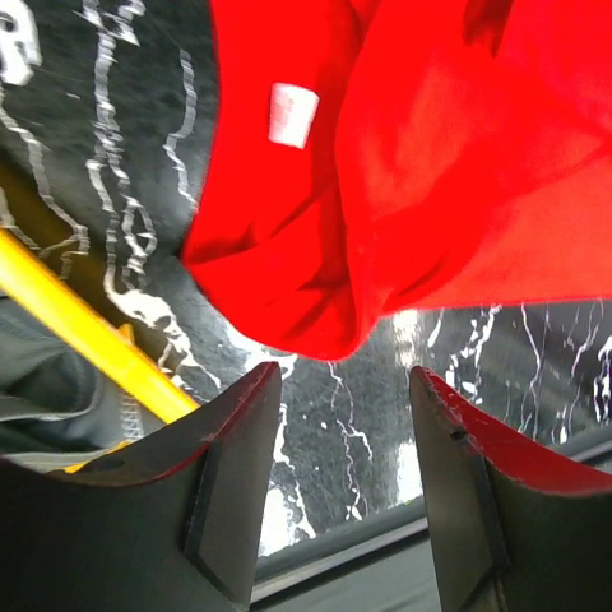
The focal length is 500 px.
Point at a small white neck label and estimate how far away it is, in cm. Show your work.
Pixel: (293, 105)
Edge pixels: (283, 144), (298, 85)
Apparent span = sqrt((298 - 283)^2 + (144 - 85)^2) = 61 px
Real span: about 2.7 cm
Distance from the camera = focal length * real span / apparent span = 500 * 2.7 / 61 = 22.1 cm
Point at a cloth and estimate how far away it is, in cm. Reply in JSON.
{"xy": [506, 152], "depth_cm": 29.7}
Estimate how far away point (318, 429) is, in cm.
30.5
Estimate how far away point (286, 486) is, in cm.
30.7
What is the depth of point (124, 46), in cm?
20.8
